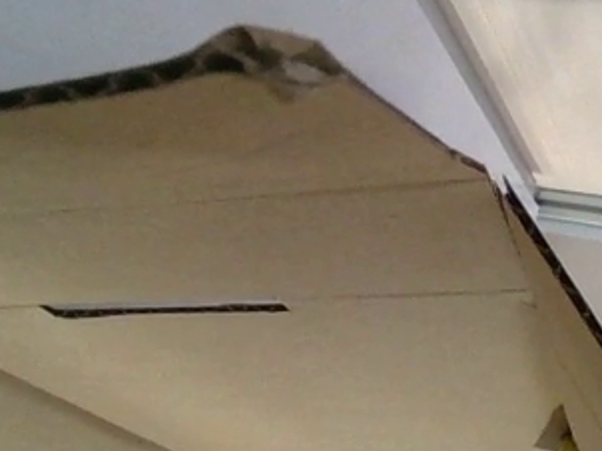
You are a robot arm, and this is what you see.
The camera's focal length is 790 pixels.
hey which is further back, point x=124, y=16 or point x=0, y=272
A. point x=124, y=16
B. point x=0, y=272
A
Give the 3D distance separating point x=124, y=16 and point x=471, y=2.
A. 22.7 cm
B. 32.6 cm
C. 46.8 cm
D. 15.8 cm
B
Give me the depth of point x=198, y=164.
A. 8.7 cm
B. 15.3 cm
A
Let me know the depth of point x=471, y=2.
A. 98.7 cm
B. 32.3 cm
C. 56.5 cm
C
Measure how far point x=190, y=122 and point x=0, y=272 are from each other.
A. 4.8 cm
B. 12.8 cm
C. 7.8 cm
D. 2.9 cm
C
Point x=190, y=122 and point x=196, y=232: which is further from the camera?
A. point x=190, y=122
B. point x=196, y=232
B
